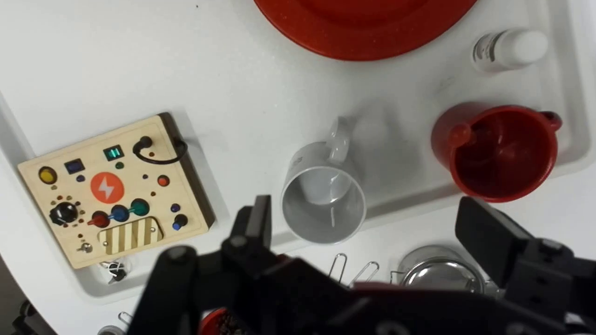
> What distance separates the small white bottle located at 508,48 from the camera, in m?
0.297 m from the camera.
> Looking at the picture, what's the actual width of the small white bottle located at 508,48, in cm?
Best guess: 3.6 cm.
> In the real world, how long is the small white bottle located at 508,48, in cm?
Probably 7.4 cm.
